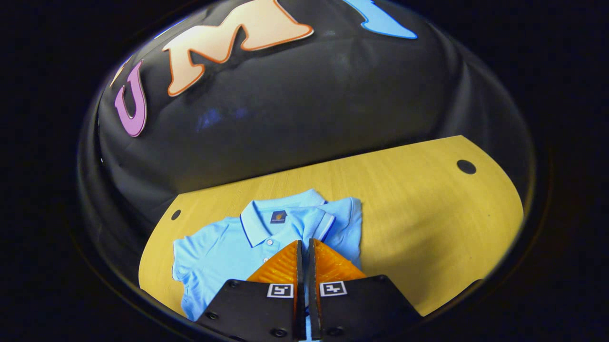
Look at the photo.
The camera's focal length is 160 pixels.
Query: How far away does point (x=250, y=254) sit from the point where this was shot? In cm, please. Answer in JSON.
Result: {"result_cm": 19.9}
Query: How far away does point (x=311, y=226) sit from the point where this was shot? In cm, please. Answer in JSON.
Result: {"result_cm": 16.3}
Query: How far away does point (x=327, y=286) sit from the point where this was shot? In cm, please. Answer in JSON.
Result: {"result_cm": 6.1}
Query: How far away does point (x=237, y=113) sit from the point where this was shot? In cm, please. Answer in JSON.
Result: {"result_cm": 27.0}
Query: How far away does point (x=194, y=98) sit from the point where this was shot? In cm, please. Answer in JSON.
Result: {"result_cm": 22.8}
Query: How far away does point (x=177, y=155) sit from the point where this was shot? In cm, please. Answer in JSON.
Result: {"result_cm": 31.5}
